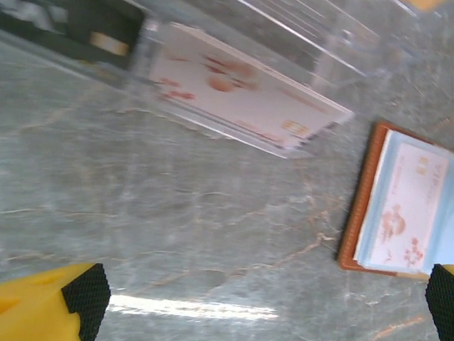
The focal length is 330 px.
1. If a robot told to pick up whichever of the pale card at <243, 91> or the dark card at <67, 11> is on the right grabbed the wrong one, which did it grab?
The dark card.
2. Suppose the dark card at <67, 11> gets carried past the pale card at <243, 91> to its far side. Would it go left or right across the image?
Right.
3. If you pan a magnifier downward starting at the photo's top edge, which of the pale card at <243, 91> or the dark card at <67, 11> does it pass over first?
The dark card.
